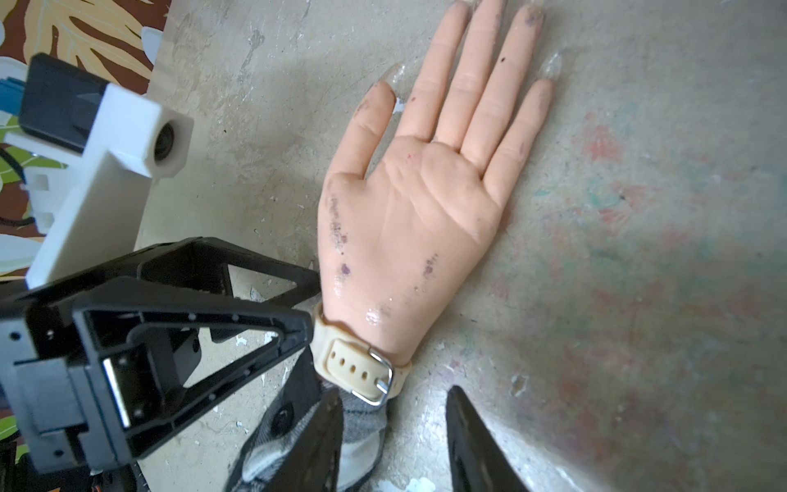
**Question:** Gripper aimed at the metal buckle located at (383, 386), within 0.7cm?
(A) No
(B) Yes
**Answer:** (A)

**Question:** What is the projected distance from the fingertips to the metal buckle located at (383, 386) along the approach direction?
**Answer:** 0.8in.

